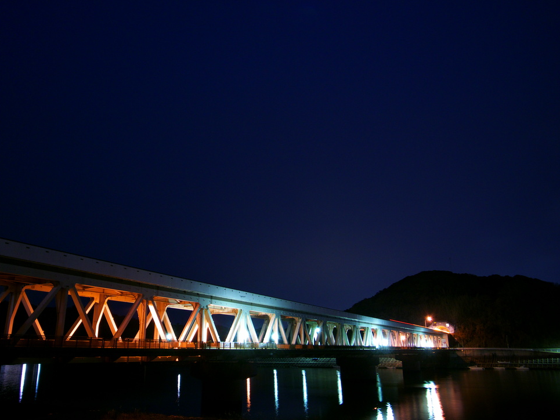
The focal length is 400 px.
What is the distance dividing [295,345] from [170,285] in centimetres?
2120

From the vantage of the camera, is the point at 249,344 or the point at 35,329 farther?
the point at 249,344

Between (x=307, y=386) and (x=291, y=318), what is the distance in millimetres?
16874

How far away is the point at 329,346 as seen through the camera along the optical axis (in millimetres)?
58600

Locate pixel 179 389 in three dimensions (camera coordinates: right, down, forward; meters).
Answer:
(-16.90, 30.10, 67.82)

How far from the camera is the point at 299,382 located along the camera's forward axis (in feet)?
262

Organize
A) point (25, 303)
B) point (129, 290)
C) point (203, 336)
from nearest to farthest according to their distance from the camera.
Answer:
point (25, 303), point (129, 290), point (203, 336)

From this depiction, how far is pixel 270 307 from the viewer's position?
5246 cm

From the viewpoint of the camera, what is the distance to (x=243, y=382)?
256 ft

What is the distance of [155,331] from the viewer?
123ft

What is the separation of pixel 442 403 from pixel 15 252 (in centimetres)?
4846

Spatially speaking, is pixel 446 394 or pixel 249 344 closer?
pixel 249 344

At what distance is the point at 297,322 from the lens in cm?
6171

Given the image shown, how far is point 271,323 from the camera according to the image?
5290 centimetres

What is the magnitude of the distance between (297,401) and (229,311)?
14.5m

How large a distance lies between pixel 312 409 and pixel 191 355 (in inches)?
698

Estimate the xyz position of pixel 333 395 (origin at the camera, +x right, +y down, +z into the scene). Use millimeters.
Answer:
(7587, 26491, 57528)

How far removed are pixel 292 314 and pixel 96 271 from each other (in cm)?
3332

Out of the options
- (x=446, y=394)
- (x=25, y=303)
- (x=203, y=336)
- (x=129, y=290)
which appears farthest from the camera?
(x=446, y=394)

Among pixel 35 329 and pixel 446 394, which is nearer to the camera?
pixel 35 329

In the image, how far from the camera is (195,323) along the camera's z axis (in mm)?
41680

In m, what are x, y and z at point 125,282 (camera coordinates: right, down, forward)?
(-12.70, 5.99, 33.21)

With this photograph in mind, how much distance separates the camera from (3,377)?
78131mm
